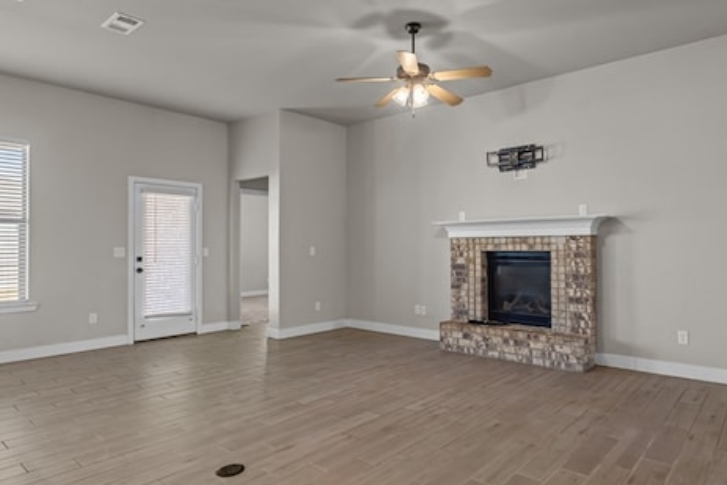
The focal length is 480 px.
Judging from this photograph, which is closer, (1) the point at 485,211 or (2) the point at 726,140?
(2) the point at 726,140

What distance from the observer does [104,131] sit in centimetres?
613

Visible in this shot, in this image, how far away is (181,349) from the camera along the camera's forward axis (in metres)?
5.99

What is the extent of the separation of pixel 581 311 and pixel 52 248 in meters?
5.86

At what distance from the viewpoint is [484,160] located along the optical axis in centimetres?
572

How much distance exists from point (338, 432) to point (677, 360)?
3.25 metres

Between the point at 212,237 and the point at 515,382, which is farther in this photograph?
the point at 212,237

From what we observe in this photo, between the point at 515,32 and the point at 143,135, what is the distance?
4865 mm

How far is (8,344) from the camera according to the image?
215 inches

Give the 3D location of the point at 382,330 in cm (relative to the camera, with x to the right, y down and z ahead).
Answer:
(29, 125, 683)

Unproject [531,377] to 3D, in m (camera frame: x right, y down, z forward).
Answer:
(1.57, 1.25, 4.33)

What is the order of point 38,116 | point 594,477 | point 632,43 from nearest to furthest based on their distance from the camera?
point 594,477 < point 632,43 < point 38,116

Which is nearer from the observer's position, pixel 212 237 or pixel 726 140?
pixel 726 140

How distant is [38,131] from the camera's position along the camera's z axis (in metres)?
5.66

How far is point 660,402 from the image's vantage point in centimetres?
355

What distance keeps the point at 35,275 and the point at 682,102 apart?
6.96 metres

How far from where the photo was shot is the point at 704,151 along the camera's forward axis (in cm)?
408

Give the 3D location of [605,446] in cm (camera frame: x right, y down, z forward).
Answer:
(148, 125, 282)

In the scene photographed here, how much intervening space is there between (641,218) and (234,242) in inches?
215

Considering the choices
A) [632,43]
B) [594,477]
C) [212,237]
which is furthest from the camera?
[212,237]

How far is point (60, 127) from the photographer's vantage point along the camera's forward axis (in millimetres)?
5803

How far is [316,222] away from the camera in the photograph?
22.8ft

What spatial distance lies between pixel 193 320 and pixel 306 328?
1.60 m
